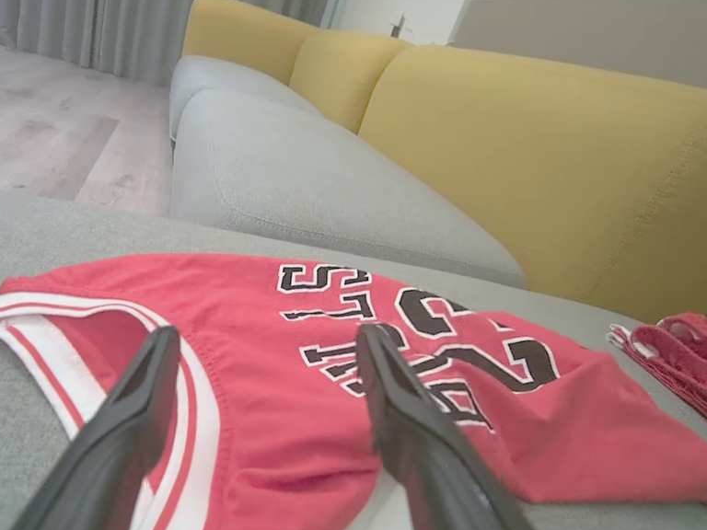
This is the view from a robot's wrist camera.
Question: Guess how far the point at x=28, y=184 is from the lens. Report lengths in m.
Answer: 1.132 m

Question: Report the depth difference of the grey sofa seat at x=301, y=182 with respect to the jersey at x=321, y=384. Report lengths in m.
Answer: 0.507 m

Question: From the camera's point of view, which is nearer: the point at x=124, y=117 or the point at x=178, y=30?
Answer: the point at x=124, y=117

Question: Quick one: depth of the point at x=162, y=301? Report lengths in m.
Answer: 0.213 m

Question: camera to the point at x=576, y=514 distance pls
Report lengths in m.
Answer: 0.237 m

